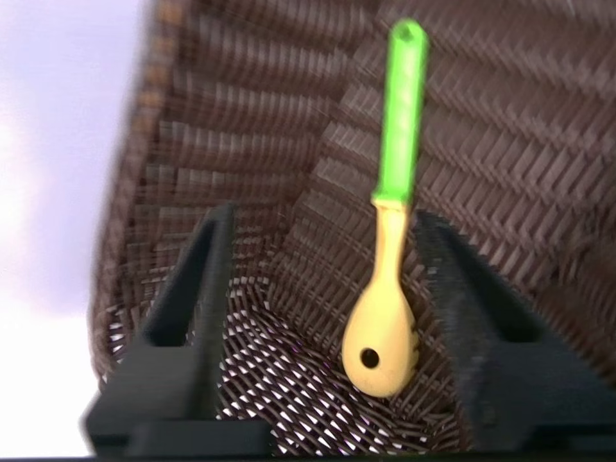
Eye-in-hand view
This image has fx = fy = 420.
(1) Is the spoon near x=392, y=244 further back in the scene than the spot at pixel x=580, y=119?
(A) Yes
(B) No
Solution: (A)
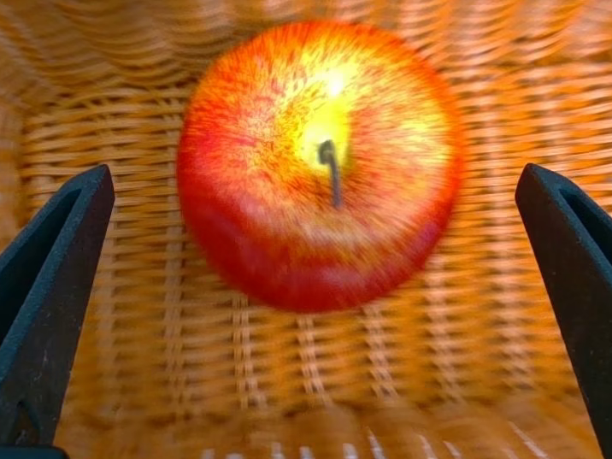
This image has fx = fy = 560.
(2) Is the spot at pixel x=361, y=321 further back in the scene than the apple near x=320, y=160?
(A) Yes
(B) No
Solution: (A)
